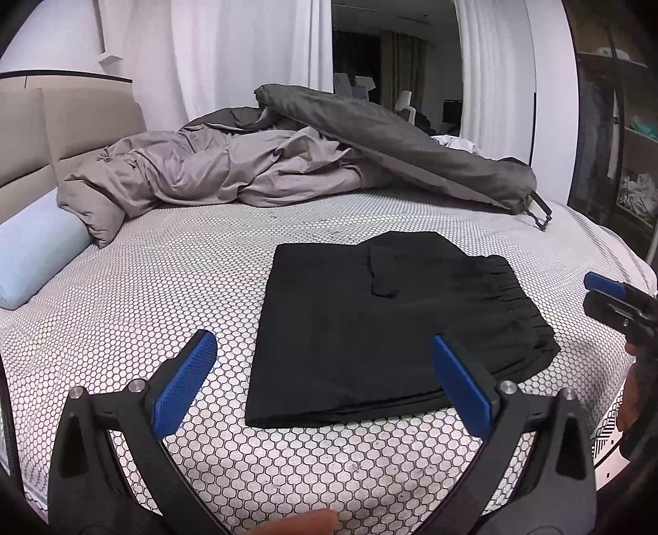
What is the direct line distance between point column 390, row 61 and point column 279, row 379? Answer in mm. 4413 millimeters
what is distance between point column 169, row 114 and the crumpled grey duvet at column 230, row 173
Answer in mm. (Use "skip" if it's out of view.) 1597 millimeters
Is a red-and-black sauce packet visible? No
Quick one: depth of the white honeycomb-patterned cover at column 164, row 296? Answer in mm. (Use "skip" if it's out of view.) 321 millimeters
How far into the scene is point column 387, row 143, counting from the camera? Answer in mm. 652 millimeters
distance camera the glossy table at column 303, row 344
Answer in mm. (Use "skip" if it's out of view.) skip
